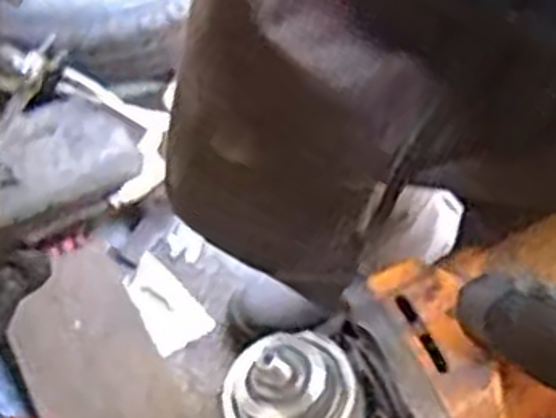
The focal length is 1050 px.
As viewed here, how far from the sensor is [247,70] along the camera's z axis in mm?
683

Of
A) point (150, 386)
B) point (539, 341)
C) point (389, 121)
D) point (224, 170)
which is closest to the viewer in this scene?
point (539, 341)

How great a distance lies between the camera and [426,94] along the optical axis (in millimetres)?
581

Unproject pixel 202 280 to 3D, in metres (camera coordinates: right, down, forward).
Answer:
(-0.091, 0.085, 1.261)

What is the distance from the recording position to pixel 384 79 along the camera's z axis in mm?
593

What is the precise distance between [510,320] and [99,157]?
97.4 cm

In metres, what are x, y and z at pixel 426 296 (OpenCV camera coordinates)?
(0.047, 0.027, 0.330)

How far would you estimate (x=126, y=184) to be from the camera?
121.3 centimetres

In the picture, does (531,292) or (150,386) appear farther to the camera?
(150,386)

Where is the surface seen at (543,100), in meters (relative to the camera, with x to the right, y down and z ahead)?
(0.135, -0.055, 0.535)

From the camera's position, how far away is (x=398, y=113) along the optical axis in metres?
0.59

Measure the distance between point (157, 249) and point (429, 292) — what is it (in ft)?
3.16

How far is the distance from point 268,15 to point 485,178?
0.541 feet

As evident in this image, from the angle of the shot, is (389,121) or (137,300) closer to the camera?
(389,121)

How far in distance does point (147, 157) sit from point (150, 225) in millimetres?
93

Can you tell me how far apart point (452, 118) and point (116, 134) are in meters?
0.74

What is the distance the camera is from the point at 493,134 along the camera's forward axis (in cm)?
54.6

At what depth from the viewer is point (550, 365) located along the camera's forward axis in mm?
307

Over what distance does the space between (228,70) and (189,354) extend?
0.59m

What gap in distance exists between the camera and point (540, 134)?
1.750 ft

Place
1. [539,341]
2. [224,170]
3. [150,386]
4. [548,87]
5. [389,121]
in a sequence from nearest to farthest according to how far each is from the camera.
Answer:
[539,341] → [548,87] → [389,121] → [224,170] → [150,386]

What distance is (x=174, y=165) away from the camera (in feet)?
2.55

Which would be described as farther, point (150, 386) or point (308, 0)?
point (150, 386)
